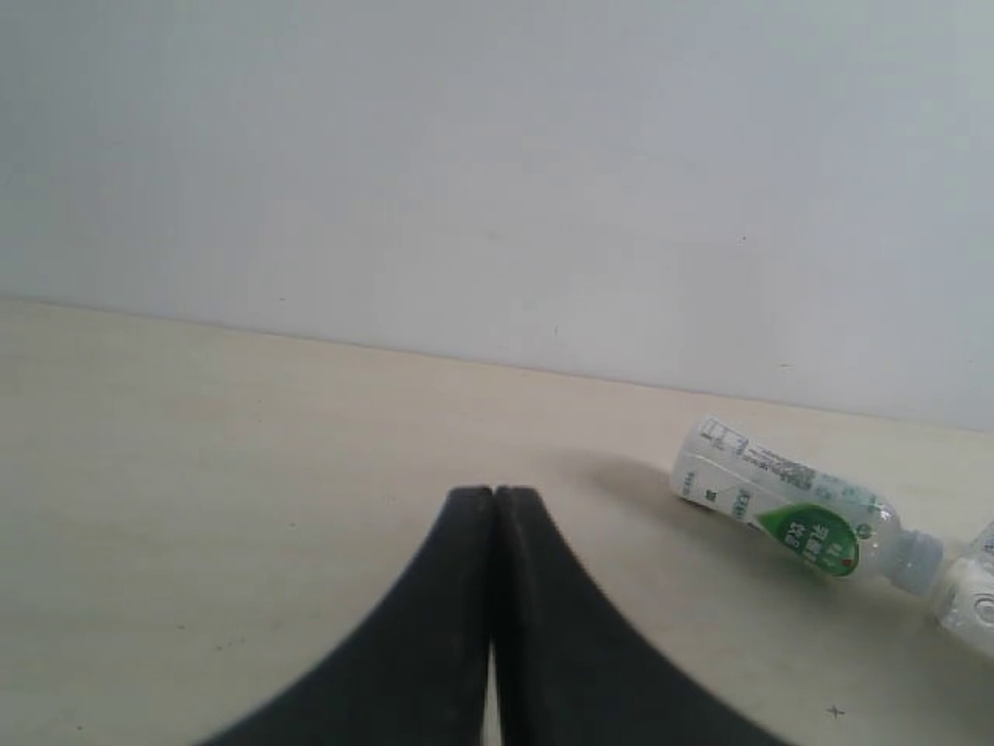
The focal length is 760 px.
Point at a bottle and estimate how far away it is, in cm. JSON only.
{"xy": [841, 527], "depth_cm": 50.8}
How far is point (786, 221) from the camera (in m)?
0.72
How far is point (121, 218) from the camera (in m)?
0.62
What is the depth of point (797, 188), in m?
0.70
